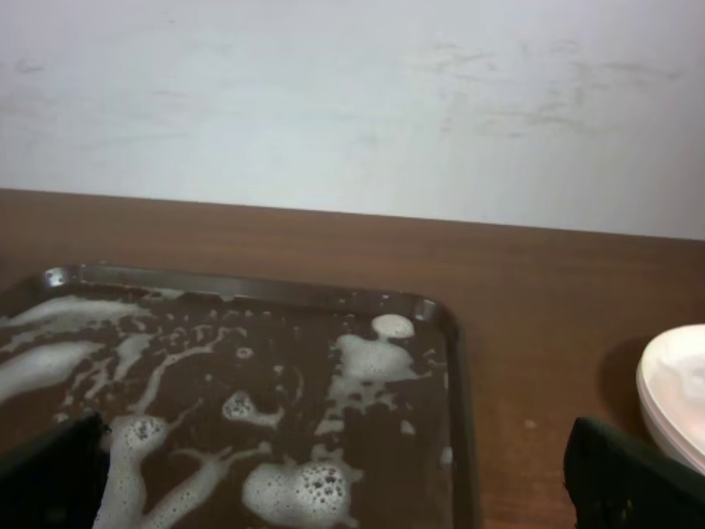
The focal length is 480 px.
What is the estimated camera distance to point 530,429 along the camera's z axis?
0.318m

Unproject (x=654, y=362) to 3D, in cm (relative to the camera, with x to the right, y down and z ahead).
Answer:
(21.4, 6.9, 34.4)

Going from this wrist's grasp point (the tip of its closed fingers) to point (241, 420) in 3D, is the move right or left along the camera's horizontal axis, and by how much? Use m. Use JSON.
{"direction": "left", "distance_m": 0.070}

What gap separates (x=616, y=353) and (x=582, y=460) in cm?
34.7

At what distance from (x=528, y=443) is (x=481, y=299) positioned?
0.559 feet

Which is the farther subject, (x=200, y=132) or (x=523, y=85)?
(x=200, y=132)

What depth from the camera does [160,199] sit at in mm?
666

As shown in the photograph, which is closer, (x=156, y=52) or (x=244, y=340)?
(x=244, y=340)

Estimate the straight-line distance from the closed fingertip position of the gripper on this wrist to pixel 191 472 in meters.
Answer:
0.223

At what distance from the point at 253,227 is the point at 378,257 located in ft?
0.557

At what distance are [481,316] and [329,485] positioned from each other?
22.0 centimetres

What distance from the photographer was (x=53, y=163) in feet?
2.183

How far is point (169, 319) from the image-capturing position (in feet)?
1.344

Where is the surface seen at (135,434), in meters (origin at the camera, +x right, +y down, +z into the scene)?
(-0.140, 0.110, 0.301)

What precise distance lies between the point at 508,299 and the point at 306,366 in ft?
0.698

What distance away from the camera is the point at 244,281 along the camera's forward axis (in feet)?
1.472

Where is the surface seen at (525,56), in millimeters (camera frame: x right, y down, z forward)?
(186, -225, 519)

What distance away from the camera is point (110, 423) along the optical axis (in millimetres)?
308

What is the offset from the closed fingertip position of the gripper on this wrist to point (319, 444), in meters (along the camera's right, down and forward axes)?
(-0.017, 0.079, 0.204)

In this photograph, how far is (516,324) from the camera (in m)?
0.425

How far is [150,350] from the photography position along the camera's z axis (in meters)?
0.373

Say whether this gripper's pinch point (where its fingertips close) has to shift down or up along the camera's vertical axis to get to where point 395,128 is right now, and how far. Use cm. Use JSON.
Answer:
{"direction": "up", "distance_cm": 19.7}

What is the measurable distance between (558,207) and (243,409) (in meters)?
0.457

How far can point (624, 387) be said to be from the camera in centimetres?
35.7

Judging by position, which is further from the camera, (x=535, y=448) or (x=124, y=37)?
(x=124, y=37)

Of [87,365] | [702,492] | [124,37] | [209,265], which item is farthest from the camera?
[124,37]

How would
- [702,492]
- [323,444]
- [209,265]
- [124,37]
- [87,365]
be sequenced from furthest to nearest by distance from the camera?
[124,37]
[209,265]
[87,365]
[323,444]
[702,492]
